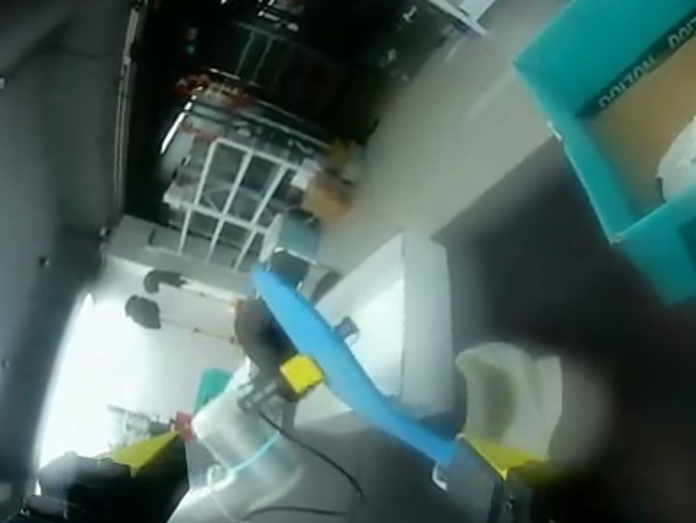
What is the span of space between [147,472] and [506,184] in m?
0.60

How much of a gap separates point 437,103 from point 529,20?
991 millimetres

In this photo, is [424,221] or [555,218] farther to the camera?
[424,221]

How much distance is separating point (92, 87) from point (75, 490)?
4041 millimetres

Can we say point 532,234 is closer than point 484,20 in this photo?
Yes

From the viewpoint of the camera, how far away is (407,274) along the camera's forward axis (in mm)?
571

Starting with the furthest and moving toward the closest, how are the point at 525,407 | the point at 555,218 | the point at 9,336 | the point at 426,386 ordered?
the point at 9,336
the point at 426,386
the point at 555,218
the point at 525,407

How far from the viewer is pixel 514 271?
1.599 feet

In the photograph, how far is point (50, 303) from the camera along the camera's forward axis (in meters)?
3.74

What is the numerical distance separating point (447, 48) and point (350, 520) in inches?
126.73

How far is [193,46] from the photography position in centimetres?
397.3

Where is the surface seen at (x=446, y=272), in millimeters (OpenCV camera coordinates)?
(168, 17, 624)

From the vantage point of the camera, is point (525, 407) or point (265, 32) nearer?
point (525, 407)

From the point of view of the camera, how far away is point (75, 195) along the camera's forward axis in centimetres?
358.0

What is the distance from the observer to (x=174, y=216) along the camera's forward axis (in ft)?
16.43

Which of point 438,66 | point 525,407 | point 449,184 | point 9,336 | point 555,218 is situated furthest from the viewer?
point 9,336

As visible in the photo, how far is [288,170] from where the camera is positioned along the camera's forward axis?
373.2 cm

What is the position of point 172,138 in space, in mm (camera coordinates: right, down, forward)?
(-2305, -1708, 4423)

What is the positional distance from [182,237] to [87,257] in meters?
1.44

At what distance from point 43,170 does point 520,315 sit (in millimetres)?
4185

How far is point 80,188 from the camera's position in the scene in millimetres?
3589

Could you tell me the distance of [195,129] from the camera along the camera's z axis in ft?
10.49

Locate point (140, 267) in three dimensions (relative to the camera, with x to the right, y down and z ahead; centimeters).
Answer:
(-283.5, 2.3, 456.0)
